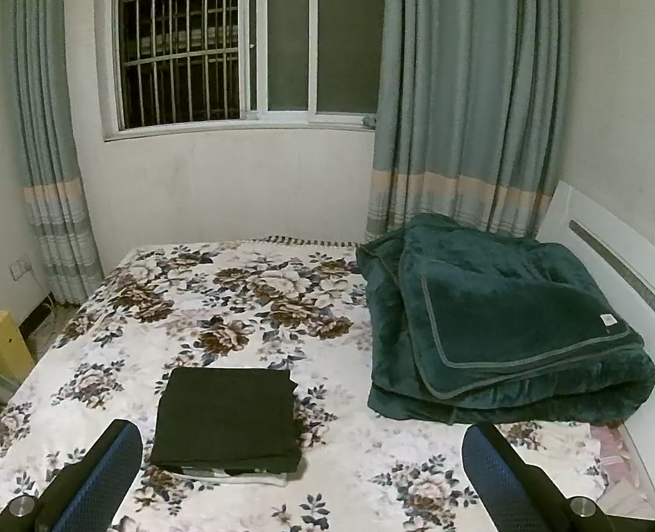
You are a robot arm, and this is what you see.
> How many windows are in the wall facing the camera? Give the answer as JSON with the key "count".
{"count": 1}
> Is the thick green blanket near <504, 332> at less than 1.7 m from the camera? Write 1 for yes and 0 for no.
1
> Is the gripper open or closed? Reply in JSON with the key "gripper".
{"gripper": "open"}
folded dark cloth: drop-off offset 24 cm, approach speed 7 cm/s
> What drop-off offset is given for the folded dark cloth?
The drop-off offset is 24 cm.
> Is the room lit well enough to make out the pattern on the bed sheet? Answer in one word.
Yes
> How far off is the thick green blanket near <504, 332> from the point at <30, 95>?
That's roughly 2.47 m.
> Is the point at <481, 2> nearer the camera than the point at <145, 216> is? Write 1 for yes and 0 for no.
1
